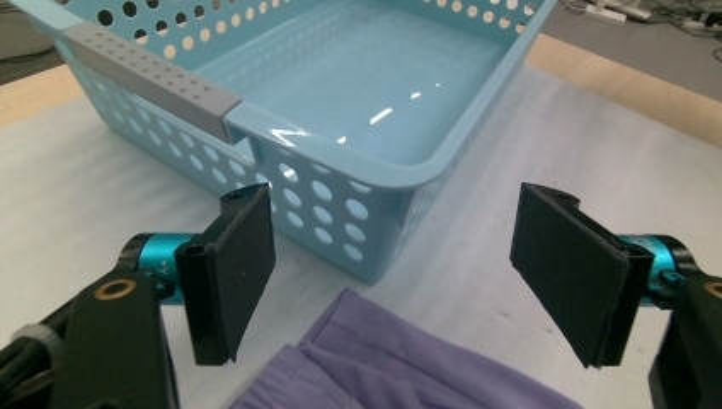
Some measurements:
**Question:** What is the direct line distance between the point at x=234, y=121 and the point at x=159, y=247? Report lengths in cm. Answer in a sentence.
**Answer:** It comes to 5 centimetres.

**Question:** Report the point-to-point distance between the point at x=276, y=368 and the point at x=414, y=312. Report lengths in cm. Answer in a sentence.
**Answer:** They're about 6 centimetres apart.

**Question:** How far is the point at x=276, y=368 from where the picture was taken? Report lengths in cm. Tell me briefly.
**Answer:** Depth: 15 centimetres.

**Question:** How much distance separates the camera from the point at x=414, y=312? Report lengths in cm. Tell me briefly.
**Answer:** Roughly 17 centimetres.

